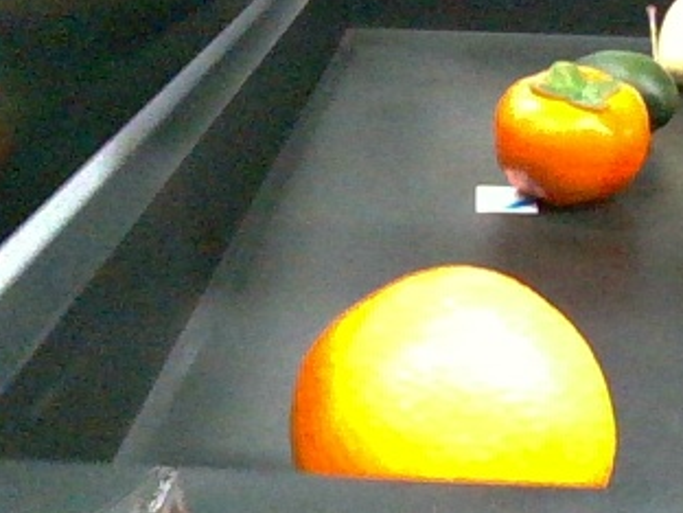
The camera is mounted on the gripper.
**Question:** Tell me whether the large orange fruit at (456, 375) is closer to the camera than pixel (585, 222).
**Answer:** yes

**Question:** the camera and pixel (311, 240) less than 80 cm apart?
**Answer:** yes

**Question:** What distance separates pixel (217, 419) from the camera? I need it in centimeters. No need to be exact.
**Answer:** Along the camera's viewing axis, pixel (217, 419) is 33 cm out.

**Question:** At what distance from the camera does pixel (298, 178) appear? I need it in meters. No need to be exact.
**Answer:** Measured from the camera, pixel (298, 178) is 0.54 m away.

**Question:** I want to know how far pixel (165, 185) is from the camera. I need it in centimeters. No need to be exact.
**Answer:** Pixel (165, 185) is at a depth of 36 cm.

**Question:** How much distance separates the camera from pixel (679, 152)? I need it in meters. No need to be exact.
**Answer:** Seen from the camera, pixel (679, 152) lies at a depth of 0.55 m.

